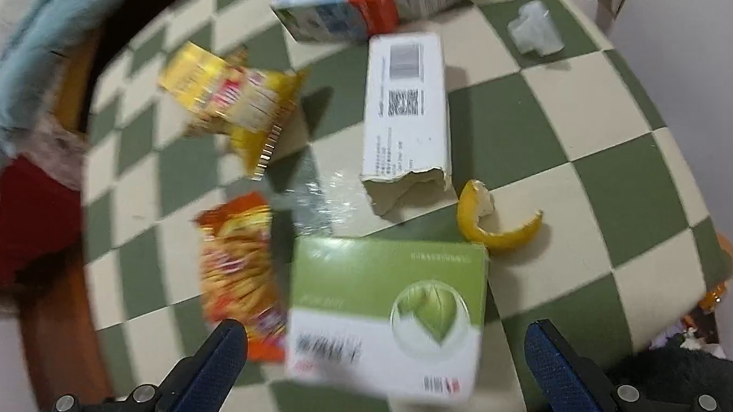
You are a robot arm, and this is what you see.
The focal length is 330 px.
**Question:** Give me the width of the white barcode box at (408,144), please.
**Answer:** Approximately 45 mm

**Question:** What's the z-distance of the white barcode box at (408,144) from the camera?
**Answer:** Approximately 168 mm

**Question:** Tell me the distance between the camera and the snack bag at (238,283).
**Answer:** Approximately 167 mm

